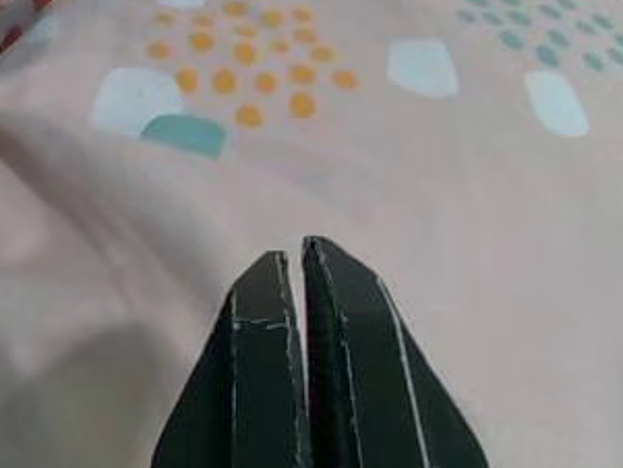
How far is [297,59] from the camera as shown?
0.744 ft

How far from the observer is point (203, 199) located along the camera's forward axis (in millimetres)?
187

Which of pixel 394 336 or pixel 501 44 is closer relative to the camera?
pixel 394 336

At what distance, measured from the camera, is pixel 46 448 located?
0.518ft

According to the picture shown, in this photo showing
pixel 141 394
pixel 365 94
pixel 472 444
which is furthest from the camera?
pixel 365 94

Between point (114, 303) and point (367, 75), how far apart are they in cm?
9.4

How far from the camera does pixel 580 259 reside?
0.671 feet

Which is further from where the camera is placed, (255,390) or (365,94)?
(365,94)

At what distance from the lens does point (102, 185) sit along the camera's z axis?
18.9 centimetres

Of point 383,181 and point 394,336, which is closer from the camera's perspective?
point 394,336

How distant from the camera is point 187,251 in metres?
0.179

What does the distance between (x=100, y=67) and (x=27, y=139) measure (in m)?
0.033

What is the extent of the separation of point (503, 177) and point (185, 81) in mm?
84

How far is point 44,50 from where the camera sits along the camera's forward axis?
0.752 feet

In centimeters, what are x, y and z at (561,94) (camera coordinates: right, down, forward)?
(6.7, -3.8, 23.4)

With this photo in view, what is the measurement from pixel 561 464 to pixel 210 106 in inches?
4.42

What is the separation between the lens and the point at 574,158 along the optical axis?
22.2 centimetres

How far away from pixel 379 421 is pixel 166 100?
0.149 m

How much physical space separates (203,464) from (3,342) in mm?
110

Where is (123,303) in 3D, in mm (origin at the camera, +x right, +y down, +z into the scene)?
(-40, 15, 175)

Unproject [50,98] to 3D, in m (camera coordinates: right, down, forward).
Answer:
(-0.068, -0.035, 0.211)

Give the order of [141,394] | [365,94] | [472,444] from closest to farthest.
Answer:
[472,444] < [141,394] < [365,94]

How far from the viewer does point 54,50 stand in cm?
22.8
